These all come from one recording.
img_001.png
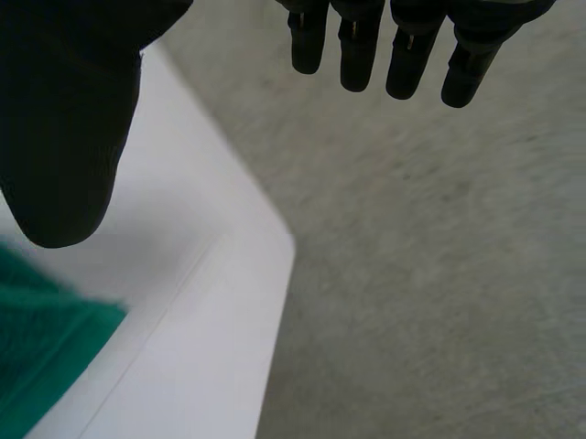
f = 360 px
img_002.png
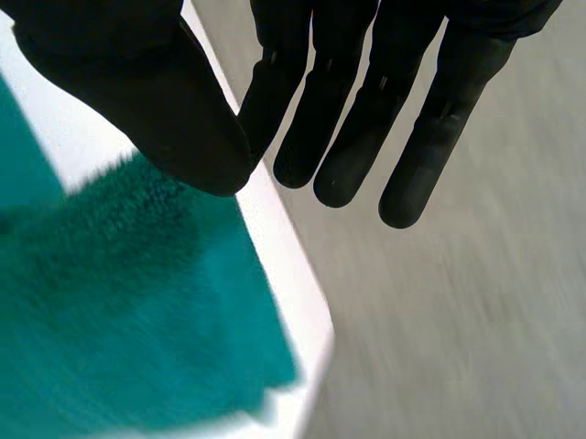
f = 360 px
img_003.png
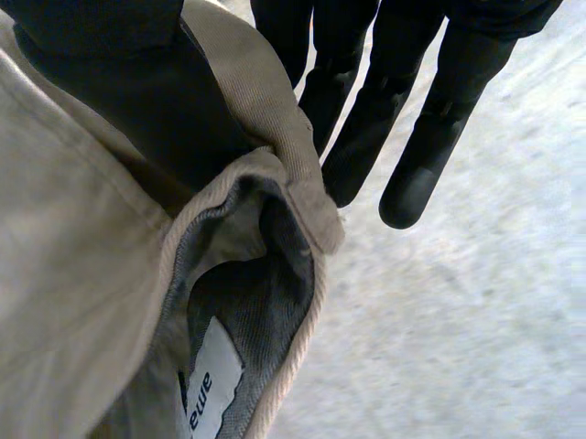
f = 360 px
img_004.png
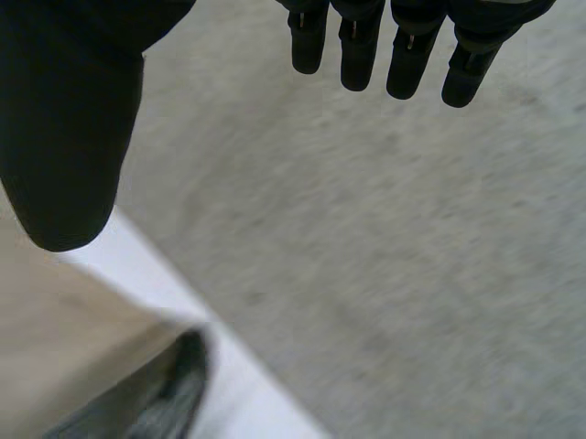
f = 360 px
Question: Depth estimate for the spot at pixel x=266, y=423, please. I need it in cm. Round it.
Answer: 47 cm

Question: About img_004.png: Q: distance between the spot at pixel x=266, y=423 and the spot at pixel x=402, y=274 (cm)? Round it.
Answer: 28 cm

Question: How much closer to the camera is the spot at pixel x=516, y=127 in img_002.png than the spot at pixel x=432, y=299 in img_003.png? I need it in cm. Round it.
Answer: 13 cm

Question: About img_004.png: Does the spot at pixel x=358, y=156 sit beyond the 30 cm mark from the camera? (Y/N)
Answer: Y

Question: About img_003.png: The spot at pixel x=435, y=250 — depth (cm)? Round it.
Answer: 67 cm

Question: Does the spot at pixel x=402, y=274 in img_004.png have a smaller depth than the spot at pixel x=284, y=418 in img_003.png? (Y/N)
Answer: Y

